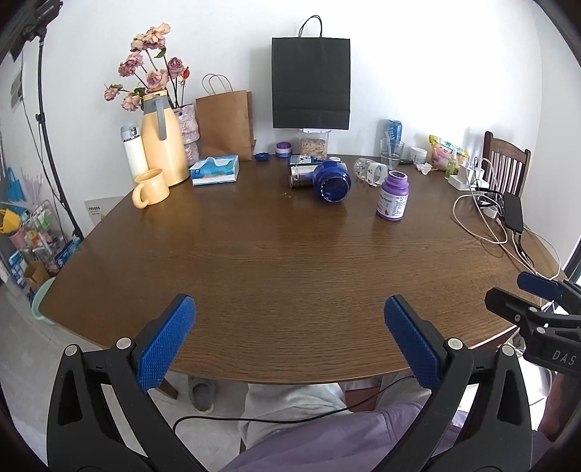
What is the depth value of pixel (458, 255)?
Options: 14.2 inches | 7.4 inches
14.2 inches
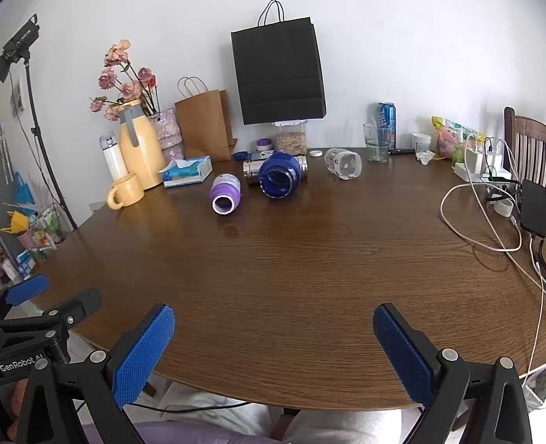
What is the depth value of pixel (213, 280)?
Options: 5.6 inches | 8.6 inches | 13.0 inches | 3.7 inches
13.0 inches
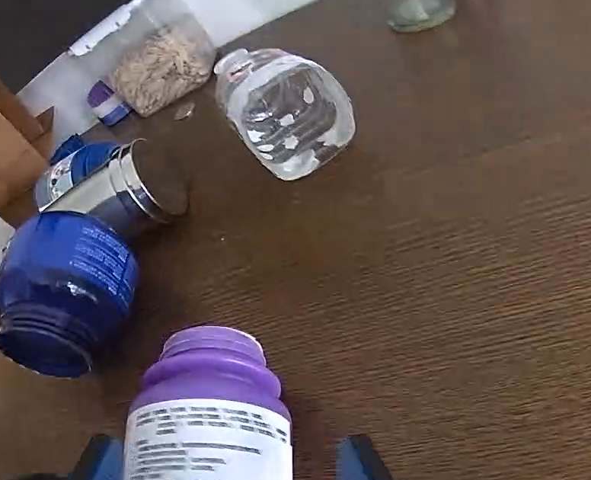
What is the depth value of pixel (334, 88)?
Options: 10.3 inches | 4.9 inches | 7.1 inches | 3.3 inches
10.3 inches
